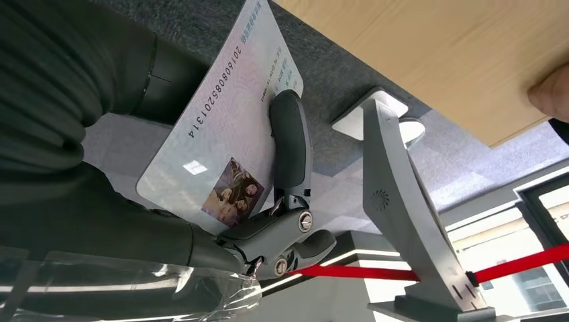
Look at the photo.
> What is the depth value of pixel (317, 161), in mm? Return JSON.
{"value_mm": 1946}
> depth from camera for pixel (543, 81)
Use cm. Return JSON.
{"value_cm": 37.6}
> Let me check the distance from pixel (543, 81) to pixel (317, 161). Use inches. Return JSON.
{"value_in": 62.1}
